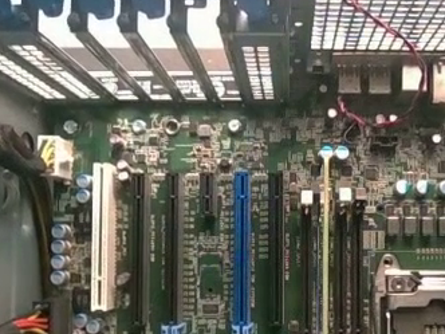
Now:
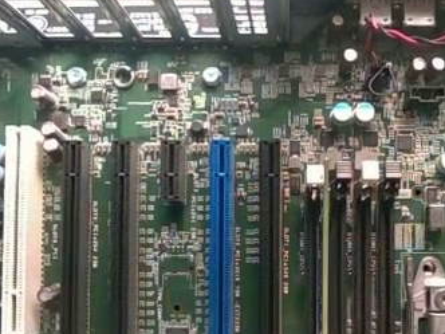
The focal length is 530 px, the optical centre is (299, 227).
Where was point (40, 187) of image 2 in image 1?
[114, 204]
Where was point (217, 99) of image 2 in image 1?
[238, 143]
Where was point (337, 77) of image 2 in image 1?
[323, 126]
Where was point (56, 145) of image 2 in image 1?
[127, 176]
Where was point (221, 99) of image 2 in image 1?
[241, 143]
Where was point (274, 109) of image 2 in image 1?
[278, 149]
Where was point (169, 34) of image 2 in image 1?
[204, 96]
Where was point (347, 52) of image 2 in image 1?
[330, 111]
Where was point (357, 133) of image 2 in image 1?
[337, 167]
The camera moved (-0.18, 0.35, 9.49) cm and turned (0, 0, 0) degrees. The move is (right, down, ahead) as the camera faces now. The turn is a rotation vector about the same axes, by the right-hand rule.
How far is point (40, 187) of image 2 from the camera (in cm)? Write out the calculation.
Same point in image 1: (114, 204)
Lens distortion: small
With the camera's turn undone = (114, 204) rotated by (0, 0, 0) degrees = (114, 204)
Parallax in x = 114 - 40 = 74 px
Pixels from centre = 114 - 299 = -185 px
Depth = (focal length * move right - pixels from centre * move ahead) / parallax = (530 * (-0.18) - (-185) * 9.49) / 74 = (-95.4 - (-1755.65)) / 74 = 1660.25 / 74 = 22.4 cm
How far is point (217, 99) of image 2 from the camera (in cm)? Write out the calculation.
Same point in image 1: (238, 143)
Lens distortion: small
With the camera's turn undone = (238, 143) rotated by (0, 0, 0) degrees = (238, 143)
Parallax in y = 143 - 99 = 44 px
Pixels from centre = 143 - 227 = -84 px
Depth = (focal length * move down - pixels from centre * move ahead) / parallax = (530 * 0.35 - (-84) * 9.49) / 44 = (185.5 - (-797.16)) / 44 = 982.66 / 44 = 22.3 cm
